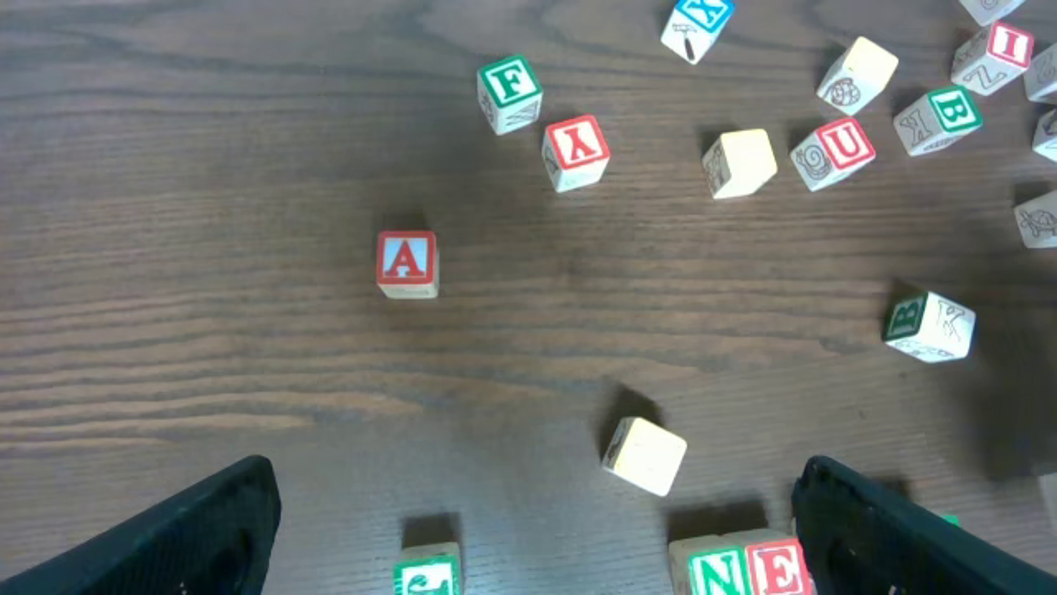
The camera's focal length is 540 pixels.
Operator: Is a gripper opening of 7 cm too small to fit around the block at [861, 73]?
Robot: no
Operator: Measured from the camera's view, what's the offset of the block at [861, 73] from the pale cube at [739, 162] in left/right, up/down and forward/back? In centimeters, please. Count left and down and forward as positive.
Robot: -8.9, -6.4, 2.4
